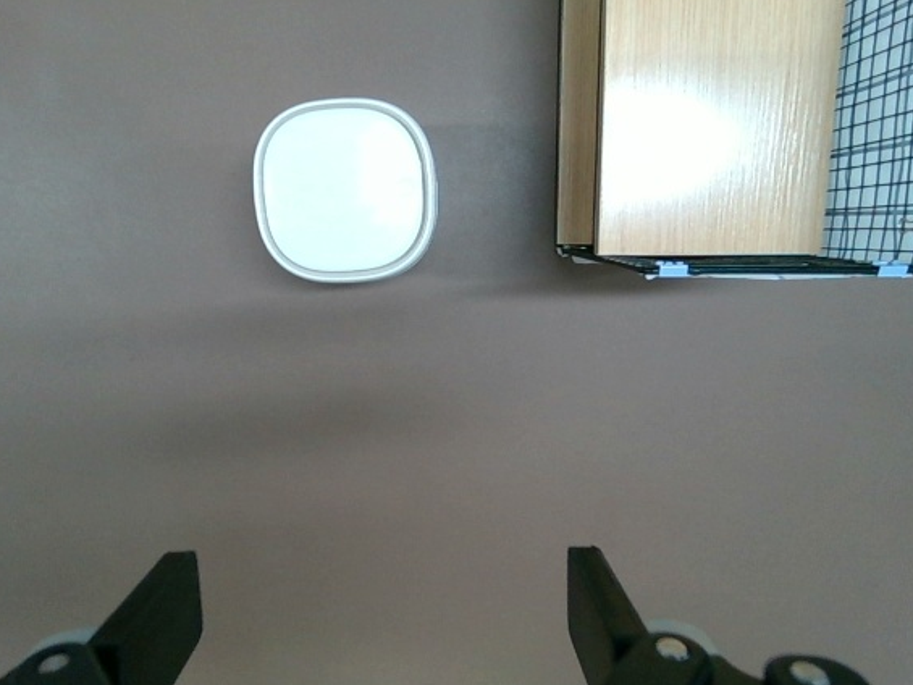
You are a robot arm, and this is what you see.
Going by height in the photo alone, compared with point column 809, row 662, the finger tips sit higher.
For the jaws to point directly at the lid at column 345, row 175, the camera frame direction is up.
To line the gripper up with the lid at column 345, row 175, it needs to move 5 cm to the left.
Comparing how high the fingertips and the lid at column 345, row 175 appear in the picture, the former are lower.
